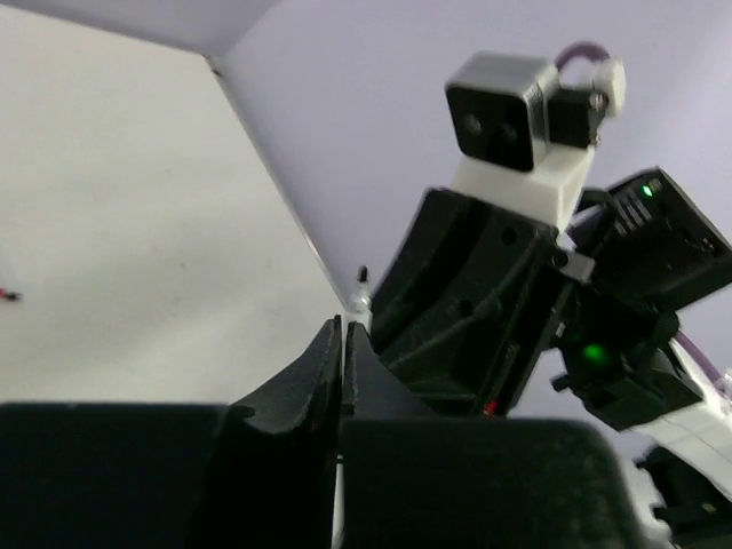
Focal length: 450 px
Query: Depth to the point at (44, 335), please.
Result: 37.0 cm.
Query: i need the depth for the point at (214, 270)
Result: 56.0 cm.
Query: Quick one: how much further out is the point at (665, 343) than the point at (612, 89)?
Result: 7.6 cm.
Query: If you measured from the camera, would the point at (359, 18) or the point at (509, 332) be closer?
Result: The point at (509, 332).
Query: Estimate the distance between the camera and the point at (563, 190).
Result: 18.4 cm.
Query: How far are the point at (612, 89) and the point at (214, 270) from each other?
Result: 48.5 cm.
